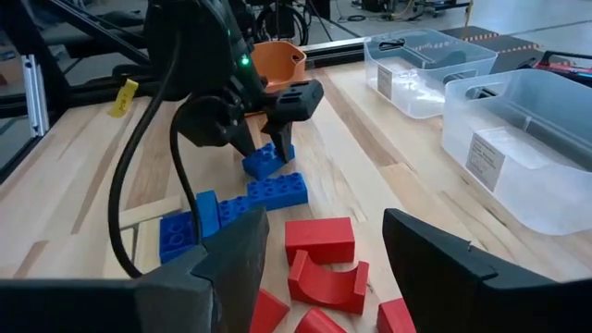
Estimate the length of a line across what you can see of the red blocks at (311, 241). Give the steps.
Actual span: about 5.9 cm
Edge pixels: (285, 243), (354, 239)
Apparent span = sqrt((354 - 285)^2 + (243 - 239)^2) = 69 px
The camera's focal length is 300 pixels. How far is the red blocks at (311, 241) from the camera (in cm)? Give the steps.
Depth = focal length * actual span / apparent span = 300 * 5.9 / 69 = 25.7 cm
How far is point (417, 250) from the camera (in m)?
0.083
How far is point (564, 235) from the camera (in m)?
0.280
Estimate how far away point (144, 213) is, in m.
0.347
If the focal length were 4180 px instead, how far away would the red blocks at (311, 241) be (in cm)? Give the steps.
Depth = focal length * actual span / apparent span = 4180 * 5.9 / 69 = 357.4 cm
